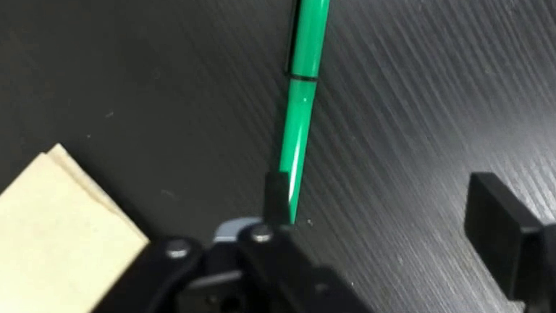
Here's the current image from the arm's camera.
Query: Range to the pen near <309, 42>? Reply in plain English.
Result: From the lens, the pen near <309, 42> is about 229 mm away.
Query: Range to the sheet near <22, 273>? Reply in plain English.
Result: From the lens, the sheet near <22, 273> is about 258 mm away.
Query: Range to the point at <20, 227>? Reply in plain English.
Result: From the lens, the point at <20, 227> is about 253 mm away.
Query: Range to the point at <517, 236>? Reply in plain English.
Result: From the lens, the point at <517, 236> is about 132 mm away.
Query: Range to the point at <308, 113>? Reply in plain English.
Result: From the lens, the point at <308, 113> is about 238 mm away.
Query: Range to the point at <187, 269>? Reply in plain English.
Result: From the lens, the point at <187, 269> is about 110 mm away.
